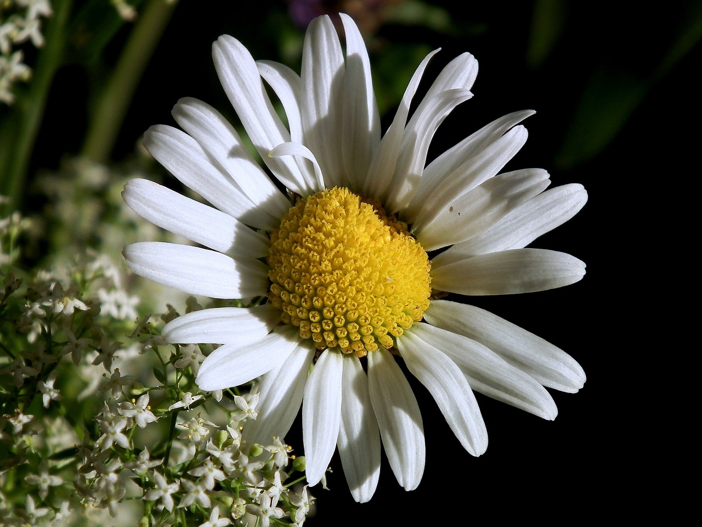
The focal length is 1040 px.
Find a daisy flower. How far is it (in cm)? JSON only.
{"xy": [355, 253], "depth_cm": 9.4}
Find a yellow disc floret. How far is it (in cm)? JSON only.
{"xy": [346, 273], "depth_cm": 9.4}
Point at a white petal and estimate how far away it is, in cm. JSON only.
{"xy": [358, 108], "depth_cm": 9.7}
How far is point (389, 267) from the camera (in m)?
0.095
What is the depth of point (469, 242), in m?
0.096
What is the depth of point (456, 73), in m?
0.094
